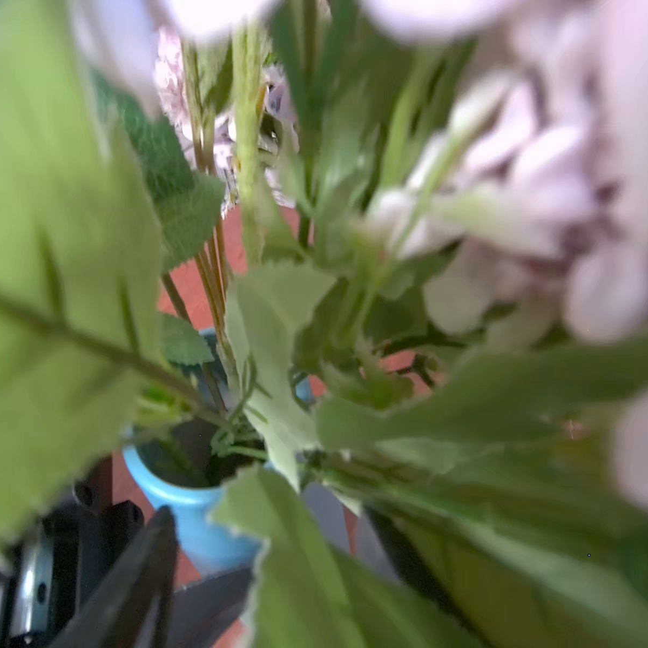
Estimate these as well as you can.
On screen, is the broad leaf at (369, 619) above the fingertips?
Nope.
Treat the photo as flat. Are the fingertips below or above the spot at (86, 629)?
Above.
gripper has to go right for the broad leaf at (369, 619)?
Yep.
